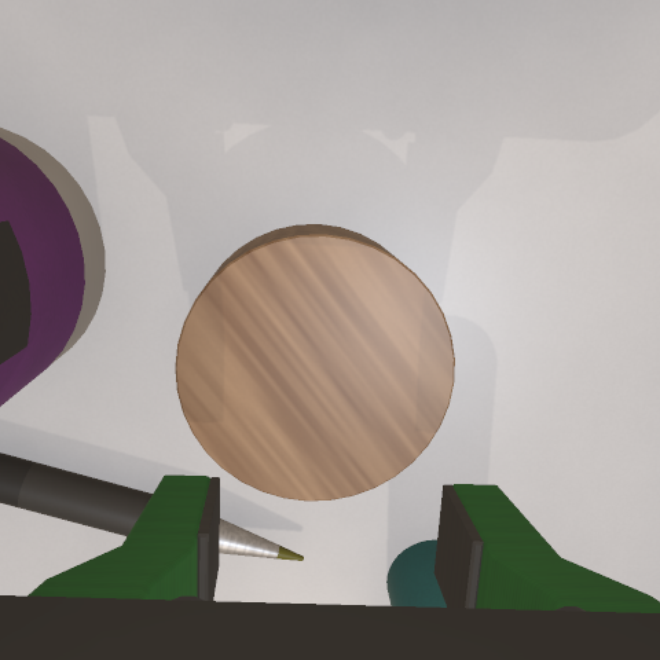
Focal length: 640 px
> Please report the distance between the fingertips and the pen.
Roughly 0.067 m
> The cylinder at (314, 365) within 0.01 m of the fingers' ends?
No
> How should I move — left/right, up/down — so the gripper aims at the spot at pixel (222, 92)?
Left by 0.020 m, up by 0.075 m
> Looking down the gripper's axis, how far ahead of the tips is the spot at pixel (222, 92)?
Roughly 0.043 m
> The spot at pixel (83, 168): lateral and vertical shift needed to align the TCP?
Left by 0.050 m, up by 0.060 m
> How should I move — left/right, up/down — so the gripper aims at the spot at pixel (564, 333)?
Right by 0.056 m, up by 0.023 m
